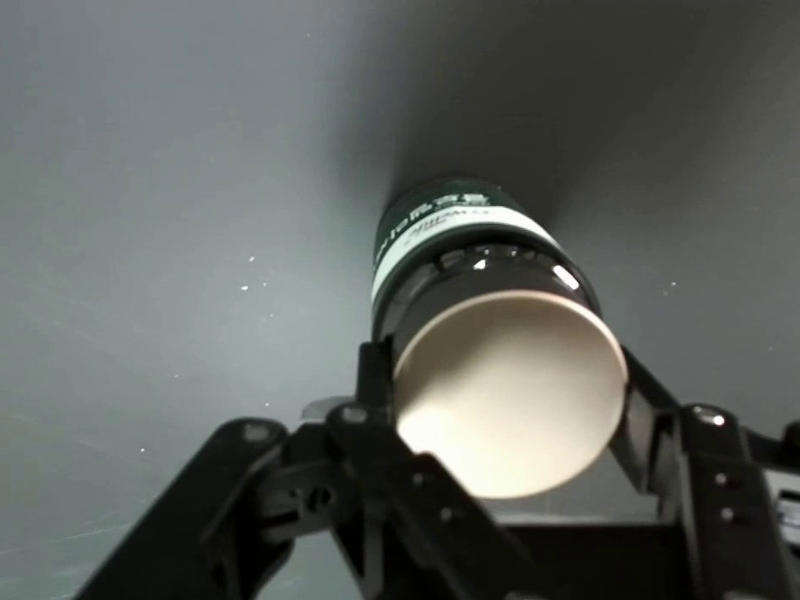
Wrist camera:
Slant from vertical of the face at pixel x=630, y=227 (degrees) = 90
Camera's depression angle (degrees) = 68
